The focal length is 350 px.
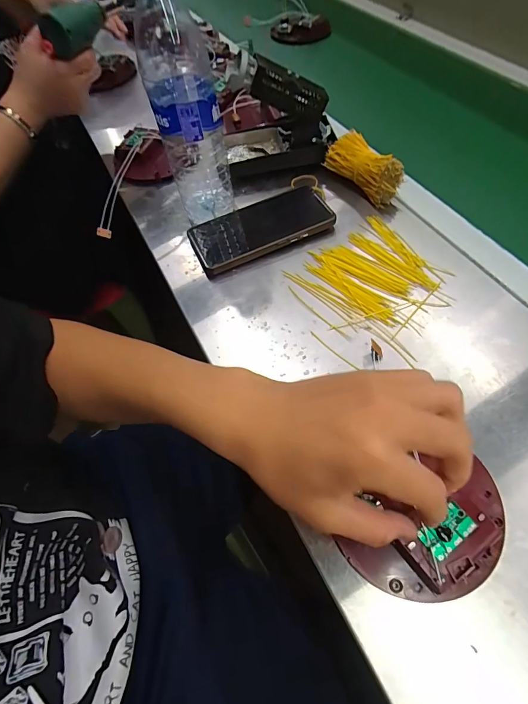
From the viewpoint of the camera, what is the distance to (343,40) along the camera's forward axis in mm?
689

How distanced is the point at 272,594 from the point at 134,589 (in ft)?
0.726

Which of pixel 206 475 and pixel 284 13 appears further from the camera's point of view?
pixel 284 13

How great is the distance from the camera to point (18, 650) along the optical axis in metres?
0.248

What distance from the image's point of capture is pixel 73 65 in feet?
1.710

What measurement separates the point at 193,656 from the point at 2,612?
25.6 cm

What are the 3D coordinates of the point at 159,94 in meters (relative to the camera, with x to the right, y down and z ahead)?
(-0.103, -0.256, 0.375)

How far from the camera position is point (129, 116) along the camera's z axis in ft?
2.309

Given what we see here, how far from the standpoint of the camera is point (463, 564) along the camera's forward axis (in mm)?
211

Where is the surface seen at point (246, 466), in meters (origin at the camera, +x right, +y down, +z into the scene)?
(-0.010, 0.068, 0.206)

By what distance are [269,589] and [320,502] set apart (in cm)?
36.8

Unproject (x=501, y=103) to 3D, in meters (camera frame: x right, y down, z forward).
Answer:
(0.344, -0.357, 0.516)

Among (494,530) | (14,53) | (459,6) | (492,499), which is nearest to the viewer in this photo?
(494,530)

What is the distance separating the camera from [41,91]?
0.583m

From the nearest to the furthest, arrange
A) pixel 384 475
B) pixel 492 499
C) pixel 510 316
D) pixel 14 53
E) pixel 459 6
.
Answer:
pixel 384 475 → pixel 492 499 → pixel 510 316 → pixel 14 53 → pixel 459 6

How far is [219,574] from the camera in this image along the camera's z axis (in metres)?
0.466

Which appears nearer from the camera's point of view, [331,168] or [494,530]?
[494,530]

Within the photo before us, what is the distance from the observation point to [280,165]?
479 millimetres

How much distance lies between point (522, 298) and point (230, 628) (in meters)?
0.511

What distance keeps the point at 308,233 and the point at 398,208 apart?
0.122 metres

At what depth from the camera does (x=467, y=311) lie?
1.115ft

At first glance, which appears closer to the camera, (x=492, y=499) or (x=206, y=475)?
(x=492, y=499)

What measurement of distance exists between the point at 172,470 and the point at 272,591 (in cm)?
21.1
